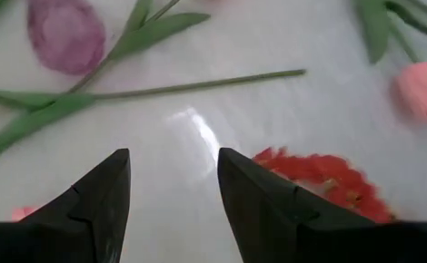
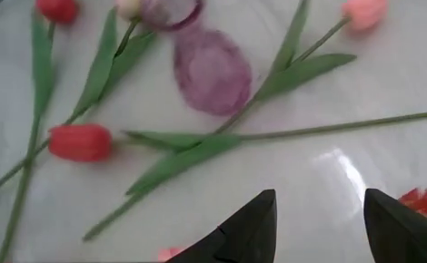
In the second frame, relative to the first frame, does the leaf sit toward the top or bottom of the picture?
bottom
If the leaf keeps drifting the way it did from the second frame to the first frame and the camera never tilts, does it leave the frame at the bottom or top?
top
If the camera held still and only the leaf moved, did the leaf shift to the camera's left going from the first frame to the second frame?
no
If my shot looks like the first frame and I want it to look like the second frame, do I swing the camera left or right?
left
